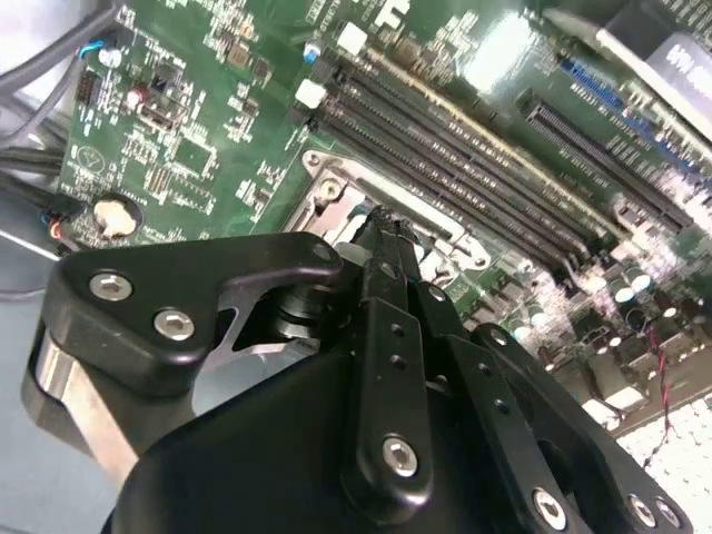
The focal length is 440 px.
Input: Measured from the camera, is point [405, 335] farther than point [646, 338]? True or false?
Output: false
Input: What is the depth value of point [513, 55]? Roughly is fine. Spell it out.
Output: sixteen centimetres
Input: How far back from the lens is point [314, 484]? Roughly is fine. Spell it out.
Output: six centimetres
Input: For this image, determine the depth of point [334, 181]. Roughly is fine. Spell it out.
Output: nineteen centimetres
Input: Along the viewing direction, how far away is point [237, 344]? Roughly is fine. Spell it out.
Output: ten centimetres
